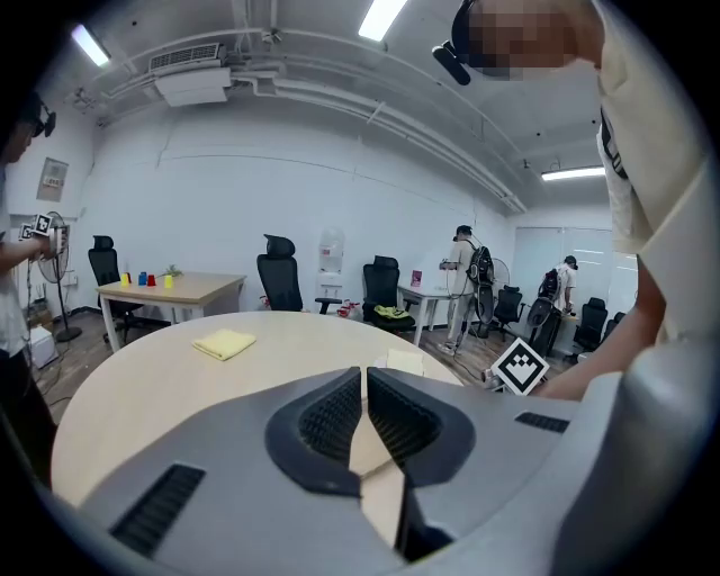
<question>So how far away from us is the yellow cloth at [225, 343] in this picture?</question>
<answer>Around 0.418m.</answer>
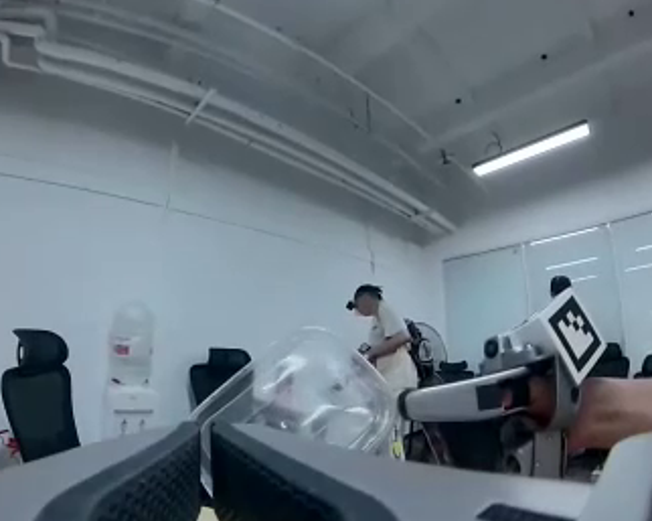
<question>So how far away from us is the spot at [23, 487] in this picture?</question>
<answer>Around 0.042m.</answer>
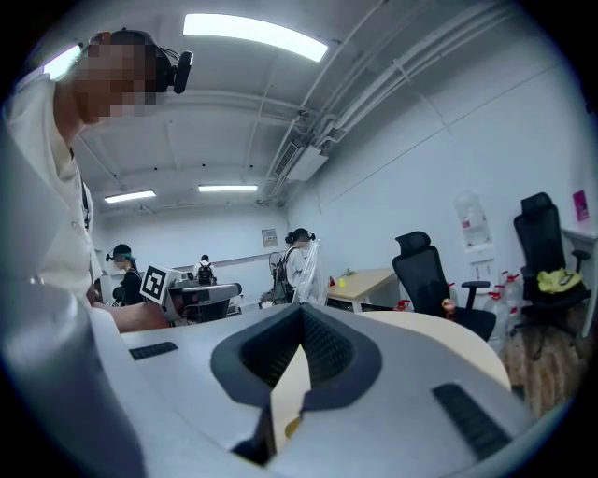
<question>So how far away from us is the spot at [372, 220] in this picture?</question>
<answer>Around 2.015m.</answer>
